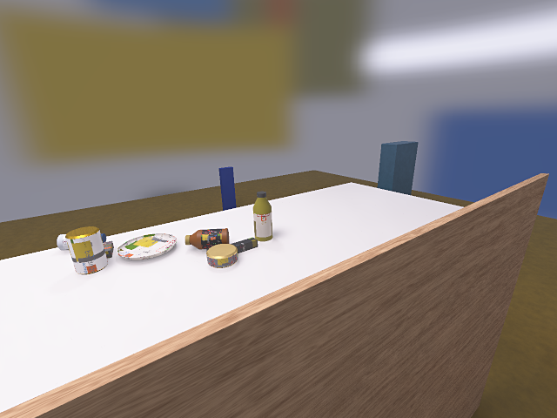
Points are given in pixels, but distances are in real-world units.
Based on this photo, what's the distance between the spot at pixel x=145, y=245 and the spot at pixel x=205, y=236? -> Approximately 0.22 metres.
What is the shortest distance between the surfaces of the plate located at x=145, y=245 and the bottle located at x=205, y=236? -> Approximately 0.04 metres.
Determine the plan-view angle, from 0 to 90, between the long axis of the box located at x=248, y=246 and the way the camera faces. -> Approximately 55°.
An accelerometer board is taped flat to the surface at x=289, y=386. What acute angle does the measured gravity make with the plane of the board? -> Approximately 0°.
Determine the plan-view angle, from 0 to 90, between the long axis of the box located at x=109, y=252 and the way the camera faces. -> Approximately 26°.
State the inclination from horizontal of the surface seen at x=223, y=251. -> Approximately 1°.
